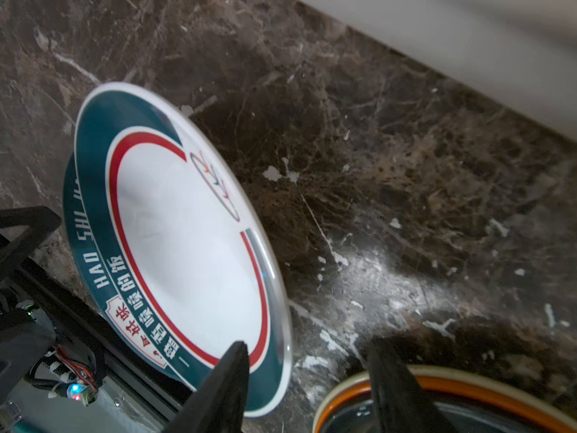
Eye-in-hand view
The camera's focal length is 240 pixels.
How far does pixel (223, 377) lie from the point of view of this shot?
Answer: 76 millimetres
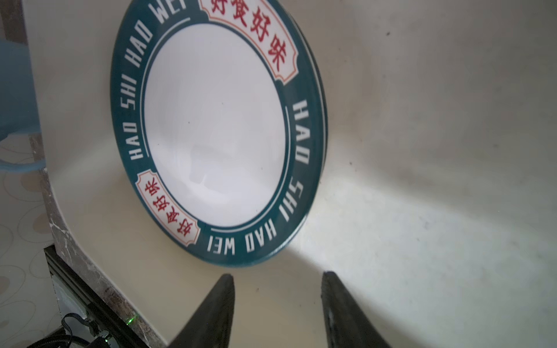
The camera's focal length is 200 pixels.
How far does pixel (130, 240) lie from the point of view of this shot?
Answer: 171 millimetres
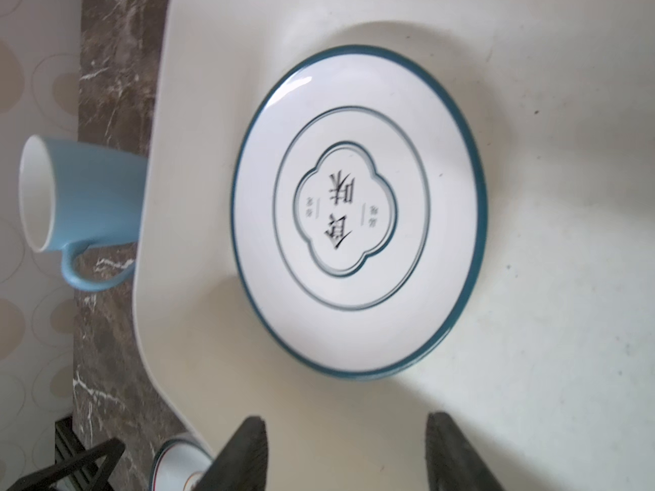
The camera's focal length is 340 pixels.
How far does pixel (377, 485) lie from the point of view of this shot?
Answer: 192 millimetres
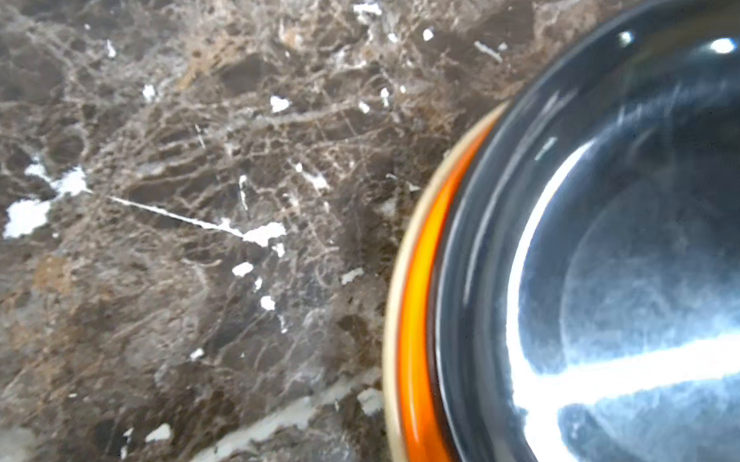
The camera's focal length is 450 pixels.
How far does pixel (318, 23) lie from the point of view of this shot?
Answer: 130 millimetres
